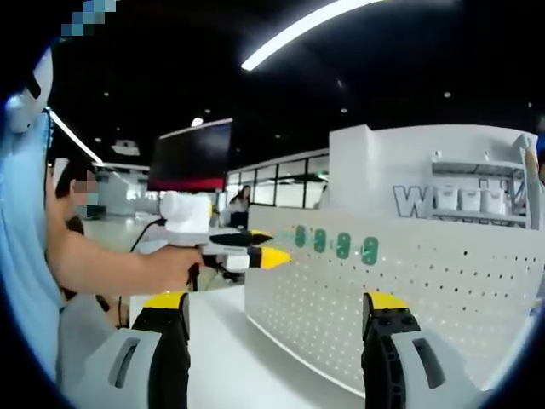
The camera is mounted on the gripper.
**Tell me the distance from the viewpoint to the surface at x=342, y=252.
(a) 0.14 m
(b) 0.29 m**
(b) 0.29 m

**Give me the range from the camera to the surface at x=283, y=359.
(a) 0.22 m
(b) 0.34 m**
(b) 0.34 m

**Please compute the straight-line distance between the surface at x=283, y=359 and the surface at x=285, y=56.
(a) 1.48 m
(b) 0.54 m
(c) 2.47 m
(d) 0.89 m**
(c) 2.47 m

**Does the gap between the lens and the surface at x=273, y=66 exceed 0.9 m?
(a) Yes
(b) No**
(a) Yes

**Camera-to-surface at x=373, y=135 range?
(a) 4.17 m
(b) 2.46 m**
(b) 2.46 m

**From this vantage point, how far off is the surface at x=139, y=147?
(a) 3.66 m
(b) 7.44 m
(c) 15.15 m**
(a) 3.66 m

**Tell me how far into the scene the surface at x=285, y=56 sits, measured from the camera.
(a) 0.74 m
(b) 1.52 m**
(b) 1.52 m

